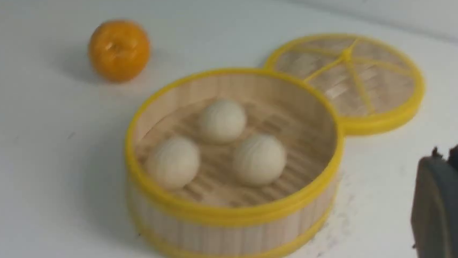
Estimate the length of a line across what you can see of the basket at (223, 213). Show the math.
Actual size ≈ 19.7 cm
Edge pixels: (126, 163), (340, 163)
Size in pixels = 340 - 126 = 214 px
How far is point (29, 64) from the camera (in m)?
0.733
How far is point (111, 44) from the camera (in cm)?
60.8
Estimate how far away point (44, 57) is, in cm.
74.9
